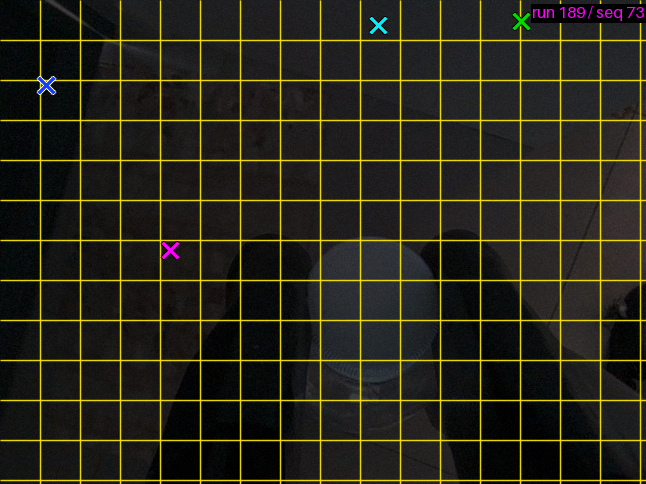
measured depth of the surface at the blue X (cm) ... 65
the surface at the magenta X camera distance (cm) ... 72
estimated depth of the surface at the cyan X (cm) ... 39
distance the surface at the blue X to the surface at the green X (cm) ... 64
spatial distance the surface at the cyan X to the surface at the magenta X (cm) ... 49
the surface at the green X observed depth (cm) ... 30
